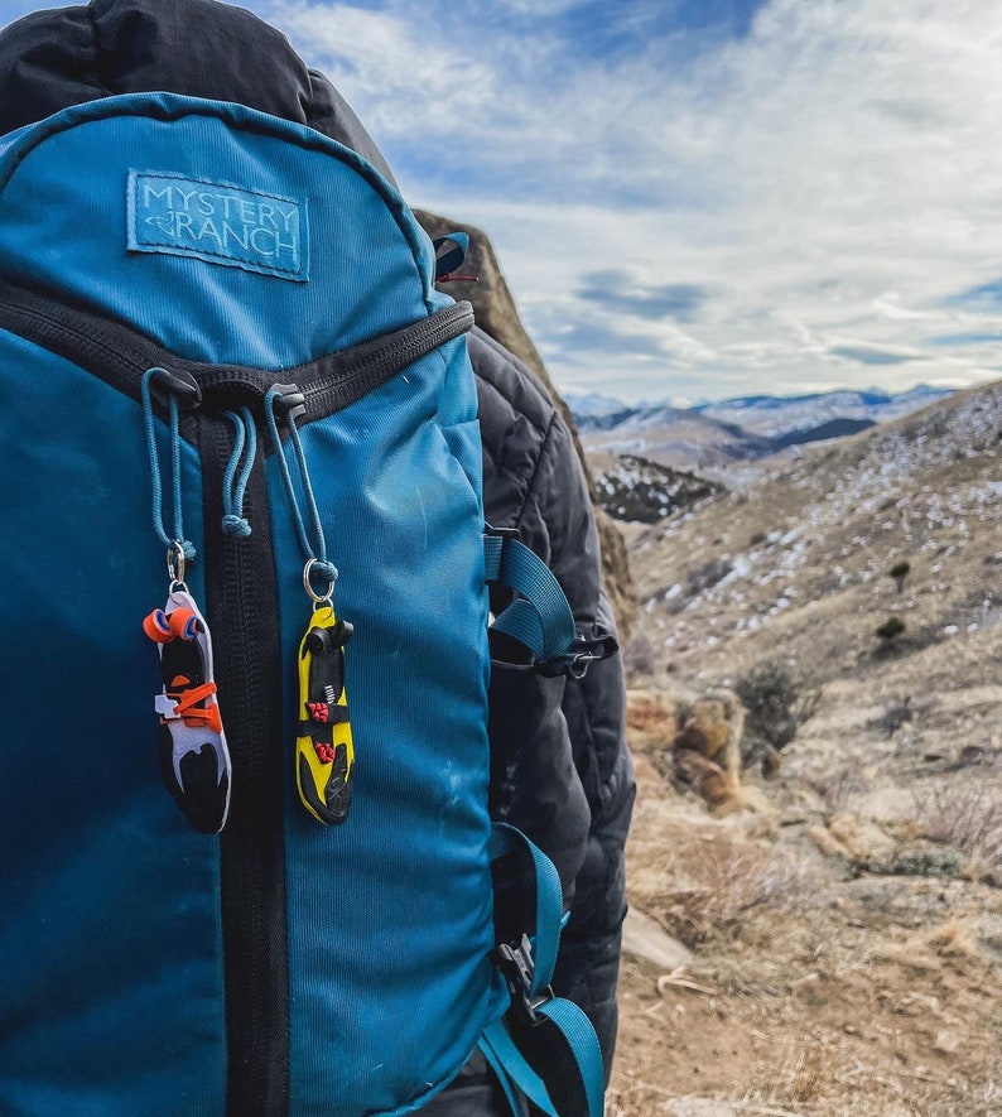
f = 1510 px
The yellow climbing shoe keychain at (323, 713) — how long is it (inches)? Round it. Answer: It's about 5 inches long.
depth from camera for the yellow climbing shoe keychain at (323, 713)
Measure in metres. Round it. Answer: 0.77 metres.
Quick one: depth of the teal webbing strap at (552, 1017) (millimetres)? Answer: Around 902 millimetres.
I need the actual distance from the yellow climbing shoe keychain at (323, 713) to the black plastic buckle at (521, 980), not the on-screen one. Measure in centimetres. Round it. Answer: They're about 24 centimetres apart.
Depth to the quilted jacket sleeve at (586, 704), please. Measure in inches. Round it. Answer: That's 40 inches.
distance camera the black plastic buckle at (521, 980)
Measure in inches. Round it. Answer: Approximately 35 inches.
